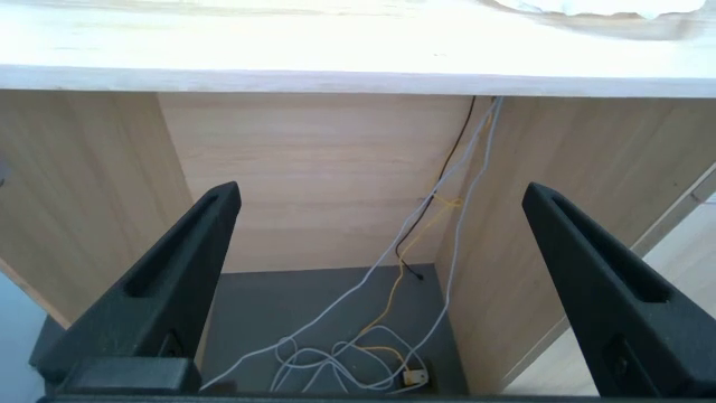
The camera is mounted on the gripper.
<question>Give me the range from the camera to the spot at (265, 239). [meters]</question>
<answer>About 1.140 m.</answer>
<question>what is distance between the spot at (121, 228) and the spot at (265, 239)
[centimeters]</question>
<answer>About 52.8 cm.</answer>
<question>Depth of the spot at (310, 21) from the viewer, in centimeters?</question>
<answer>About 33.8 cm.</answer>
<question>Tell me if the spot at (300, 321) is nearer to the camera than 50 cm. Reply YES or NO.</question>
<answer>NO.</answer>
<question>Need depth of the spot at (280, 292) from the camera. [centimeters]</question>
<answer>About 119.6 cm.</answer>
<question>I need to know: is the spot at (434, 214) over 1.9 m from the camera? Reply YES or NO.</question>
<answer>NO.</answer>
